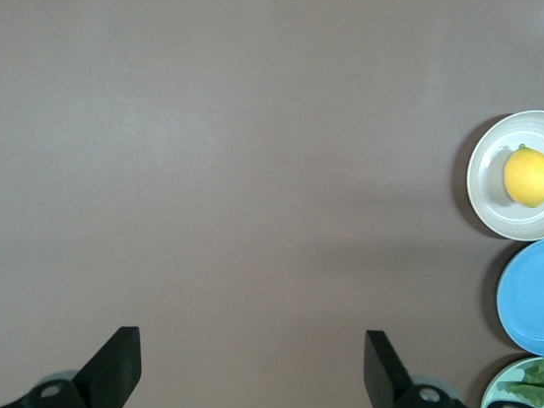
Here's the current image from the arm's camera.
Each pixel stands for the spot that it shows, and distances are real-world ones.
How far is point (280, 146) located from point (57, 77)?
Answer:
34.9 cm
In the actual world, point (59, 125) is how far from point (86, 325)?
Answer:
31.6 cm
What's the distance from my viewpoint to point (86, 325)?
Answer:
61.1 cm
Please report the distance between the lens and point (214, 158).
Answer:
58.6 cm
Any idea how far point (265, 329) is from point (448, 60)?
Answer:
50.5 cm
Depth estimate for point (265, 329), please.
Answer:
61.2 cm
